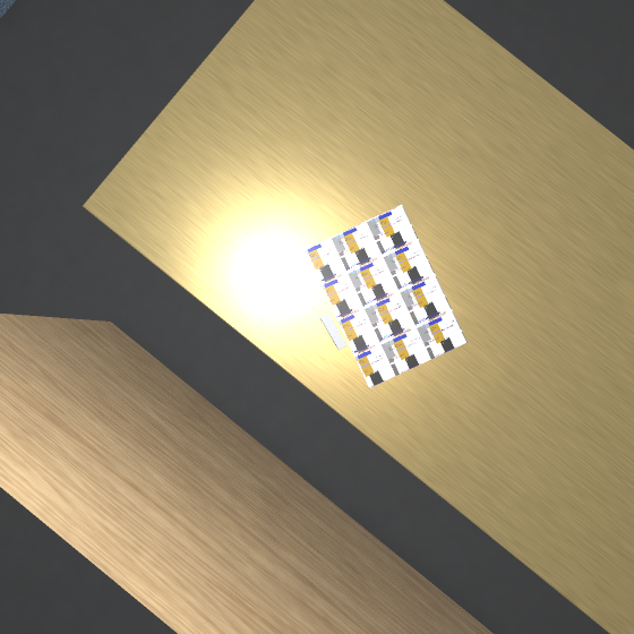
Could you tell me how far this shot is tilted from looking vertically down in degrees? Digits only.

2

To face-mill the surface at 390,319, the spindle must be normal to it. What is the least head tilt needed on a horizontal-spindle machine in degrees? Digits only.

90

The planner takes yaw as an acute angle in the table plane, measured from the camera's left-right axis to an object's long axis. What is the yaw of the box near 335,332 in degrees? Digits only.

60

